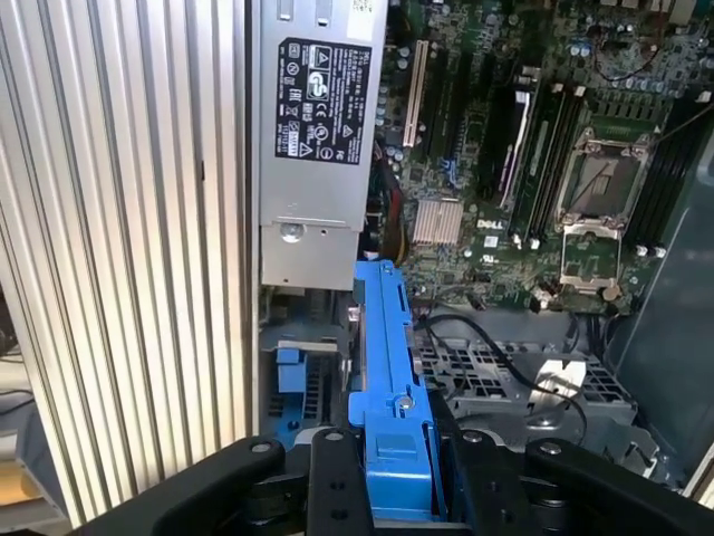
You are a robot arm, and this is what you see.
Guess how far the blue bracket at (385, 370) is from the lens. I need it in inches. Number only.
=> 6.3
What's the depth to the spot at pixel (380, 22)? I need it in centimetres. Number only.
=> 23.8
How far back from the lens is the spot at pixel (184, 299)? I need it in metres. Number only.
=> 0.506
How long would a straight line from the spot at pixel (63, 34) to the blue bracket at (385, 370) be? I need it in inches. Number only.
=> 16.9
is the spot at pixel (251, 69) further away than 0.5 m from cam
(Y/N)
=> N.
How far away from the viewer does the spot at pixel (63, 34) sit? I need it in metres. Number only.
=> 0.387
